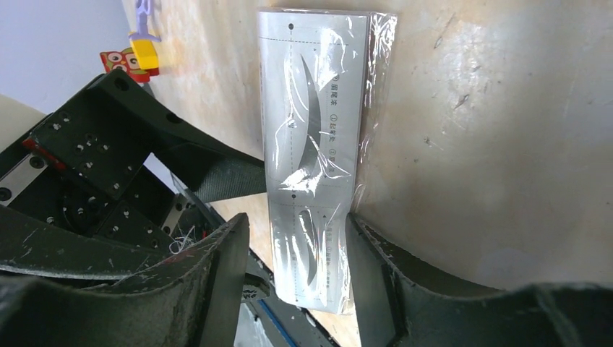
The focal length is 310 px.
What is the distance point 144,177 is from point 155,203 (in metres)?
0.019

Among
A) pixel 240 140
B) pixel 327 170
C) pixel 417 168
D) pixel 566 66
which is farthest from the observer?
pixel 240 140

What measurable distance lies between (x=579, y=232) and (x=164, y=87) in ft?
1.722

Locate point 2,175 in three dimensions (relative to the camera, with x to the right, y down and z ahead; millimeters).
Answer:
(-137, 0, 139)

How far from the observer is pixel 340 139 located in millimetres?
126

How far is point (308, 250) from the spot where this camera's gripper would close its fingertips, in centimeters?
2.0

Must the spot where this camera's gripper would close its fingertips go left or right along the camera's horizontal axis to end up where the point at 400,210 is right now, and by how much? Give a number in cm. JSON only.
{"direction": "right", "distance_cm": 4.0}

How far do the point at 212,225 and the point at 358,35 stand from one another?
328 mm

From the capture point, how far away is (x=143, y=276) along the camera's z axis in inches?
2.98

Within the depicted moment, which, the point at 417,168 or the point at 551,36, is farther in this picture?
the point at 417,168

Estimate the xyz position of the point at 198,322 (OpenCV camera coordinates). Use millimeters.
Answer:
(-26, 35, 74)

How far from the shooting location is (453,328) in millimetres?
52

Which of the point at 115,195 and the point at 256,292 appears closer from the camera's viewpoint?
the point at 256,292

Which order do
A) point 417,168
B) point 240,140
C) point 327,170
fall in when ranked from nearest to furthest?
point 417,168 → point 327,170 → point 240,140

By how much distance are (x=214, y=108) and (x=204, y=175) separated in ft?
0.357

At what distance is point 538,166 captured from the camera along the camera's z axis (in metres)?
0.074

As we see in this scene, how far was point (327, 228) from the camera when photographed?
14.8 cm

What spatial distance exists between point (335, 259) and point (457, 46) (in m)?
0.108

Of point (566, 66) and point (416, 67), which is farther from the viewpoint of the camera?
point (416, 67)

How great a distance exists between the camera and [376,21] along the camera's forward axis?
10.1 centimetres

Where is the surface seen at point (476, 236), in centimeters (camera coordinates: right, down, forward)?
(5.2, 1.9, 9.5)

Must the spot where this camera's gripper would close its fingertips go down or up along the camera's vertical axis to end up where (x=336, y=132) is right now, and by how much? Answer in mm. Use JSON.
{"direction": "up", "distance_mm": 38}

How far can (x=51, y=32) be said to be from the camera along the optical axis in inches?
22.89

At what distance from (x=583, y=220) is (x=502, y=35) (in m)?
0.046

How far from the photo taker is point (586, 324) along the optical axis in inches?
1.24

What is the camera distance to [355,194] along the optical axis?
13.9cm

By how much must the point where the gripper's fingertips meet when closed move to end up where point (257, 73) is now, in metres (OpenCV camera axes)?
(-0.026, -0.082, 0.039)
